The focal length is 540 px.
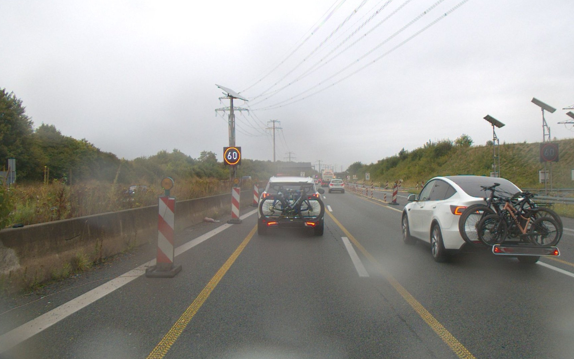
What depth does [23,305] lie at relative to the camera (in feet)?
21.5

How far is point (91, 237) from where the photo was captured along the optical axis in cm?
957

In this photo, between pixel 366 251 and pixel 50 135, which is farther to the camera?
pixel 50 135

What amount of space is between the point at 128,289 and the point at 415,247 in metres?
7.01

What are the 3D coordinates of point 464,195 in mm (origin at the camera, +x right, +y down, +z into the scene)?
(3136, 267, 9526)

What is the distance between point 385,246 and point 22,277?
7.84 meters

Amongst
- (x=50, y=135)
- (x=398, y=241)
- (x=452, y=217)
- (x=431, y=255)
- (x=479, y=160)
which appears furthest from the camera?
(x=479, y=160)

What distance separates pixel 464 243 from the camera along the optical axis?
9100 millimetres

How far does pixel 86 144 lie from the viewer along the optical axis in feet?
256

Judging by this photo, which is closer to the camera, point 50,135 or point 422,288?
point 422,288

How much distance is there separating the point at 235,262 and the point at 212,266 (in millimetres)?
630

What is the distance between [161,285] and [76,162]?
69083 mm

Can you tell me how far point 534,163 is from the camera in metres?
67.5

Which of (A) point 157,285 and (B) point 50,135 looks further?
(B) point 50,135

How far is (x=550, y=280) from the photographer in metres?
8.28

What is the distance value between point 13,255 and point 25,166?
63.8 m

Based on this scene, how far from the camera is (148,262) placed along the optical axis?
9.87 m

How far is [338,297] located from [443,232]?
3.64 m

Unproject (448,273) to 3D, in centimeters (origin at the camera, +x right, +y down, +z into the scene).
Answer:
(269, 150, 902)

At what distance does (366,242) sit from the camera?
43.6ft

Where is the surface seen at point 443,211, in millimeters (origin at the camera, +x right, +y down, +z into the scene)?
(2934, 572, 10092)

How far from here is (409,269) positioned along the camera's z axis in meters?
9.26

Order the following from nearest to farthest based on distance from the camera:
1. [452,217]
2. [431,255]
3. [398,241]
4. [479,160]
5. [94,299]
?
[94,299], [452,217], [431,255], [398,241], [479,160]
